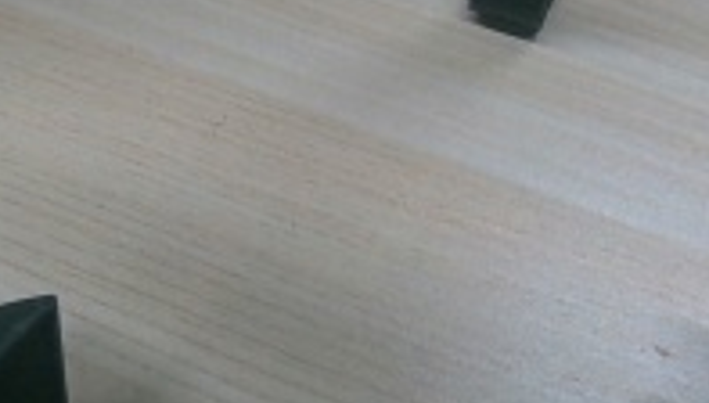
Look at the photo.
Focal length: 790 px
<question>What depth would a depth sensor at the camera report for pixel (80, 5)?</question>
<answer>Roughly 193 mm.</answer>
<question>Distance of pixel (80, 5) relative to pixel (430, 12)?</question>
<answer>Roughly 84 mm.</answer>
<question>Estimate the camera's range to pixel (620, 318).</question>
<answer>Roughly 149 mm.</answer>
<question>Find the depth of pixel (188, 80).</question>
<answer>Roughly 179 mm.</answer>
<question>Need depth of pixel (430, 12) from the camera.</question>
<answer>Roughly 193 mm.</answer>
